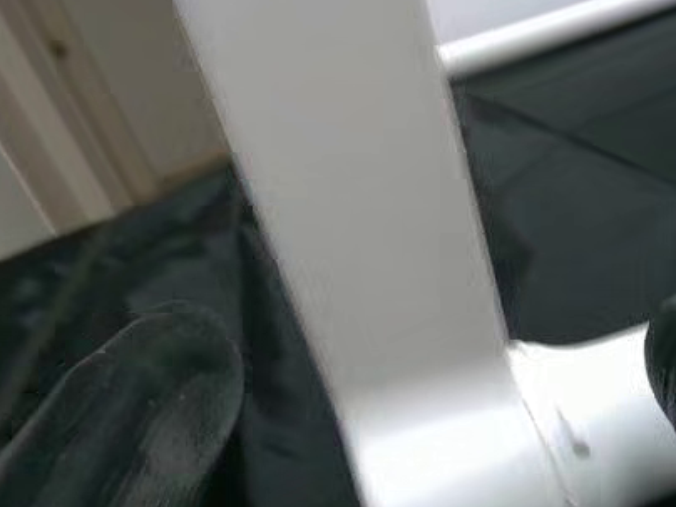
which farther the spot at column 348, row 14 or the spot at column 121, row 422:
the spot at column 348, row 14
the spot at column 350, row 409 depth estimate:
15.1 cm
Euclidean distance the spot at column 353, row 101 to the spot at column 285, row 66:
1.3 cm
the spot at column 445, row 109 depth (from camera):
12.4 cm
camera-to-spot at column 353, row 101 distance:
12.3 cm
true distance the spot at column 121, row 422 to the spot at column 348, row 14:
7.8 cm
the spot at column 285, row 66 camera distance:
12.0 cm
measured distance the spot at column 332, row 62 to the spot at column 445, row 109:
2.2 cm
